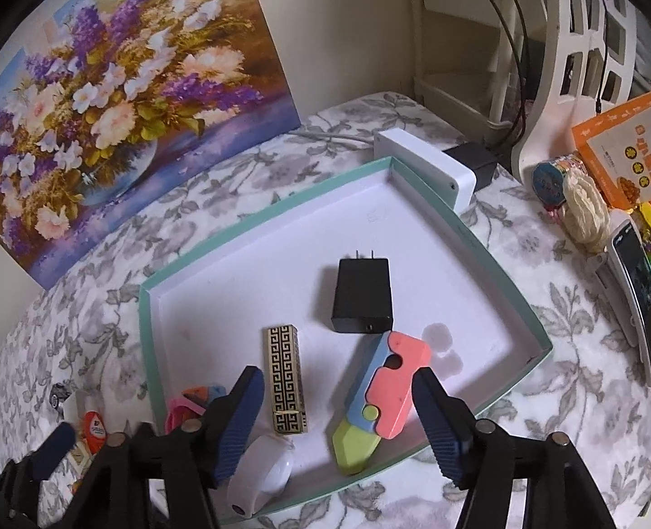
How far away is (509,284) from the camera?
6.98 inches

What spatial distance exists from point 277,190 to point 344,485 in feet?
0.924

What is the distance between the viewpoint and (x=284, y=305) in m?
0.229

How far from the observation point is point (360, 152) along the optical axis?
323 millimetres

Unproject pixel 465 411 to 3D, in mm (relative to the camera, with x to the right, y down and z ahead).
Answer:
(44, 45, 71)

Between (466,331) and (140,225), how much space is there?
0.428 metres

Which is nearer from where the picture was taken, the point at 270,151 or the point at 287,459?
the point at 287,459

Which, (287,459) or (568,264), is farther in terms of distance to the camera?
(568,264)

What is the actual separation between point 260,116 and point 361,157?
163 mm

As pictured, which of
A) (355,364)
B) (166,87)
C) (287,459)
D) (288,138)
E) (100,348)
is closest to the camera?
(287,459)

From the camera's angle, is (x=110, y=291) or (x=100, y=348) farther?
(x=110, y=291)

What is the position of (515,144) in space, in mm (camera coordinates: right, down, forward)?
(221, -151, 251)

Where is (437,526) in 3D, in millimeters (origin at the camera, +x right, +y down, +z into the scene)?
(78, 180, 117)

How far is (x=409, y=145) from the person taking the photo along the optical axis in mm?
249

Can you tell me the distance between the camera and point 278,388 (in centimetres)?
17.8

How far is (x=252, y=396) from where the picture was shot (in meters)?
0.093

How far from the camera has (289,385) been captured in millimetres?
178

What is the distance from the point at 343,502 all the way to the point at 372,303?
146mm

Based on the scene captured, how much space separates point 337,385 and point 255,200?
219 mm

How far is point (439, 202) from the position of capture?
0.228 metres

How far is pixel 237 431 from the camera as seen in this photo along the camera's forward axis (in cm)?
7.6

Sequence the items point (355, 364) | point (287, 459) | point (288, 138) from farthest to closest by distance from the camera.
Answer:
1. point (288, 138)
2. point (355, 364)
3. point (287, 459)

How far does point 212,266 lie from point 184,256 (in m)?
0.031
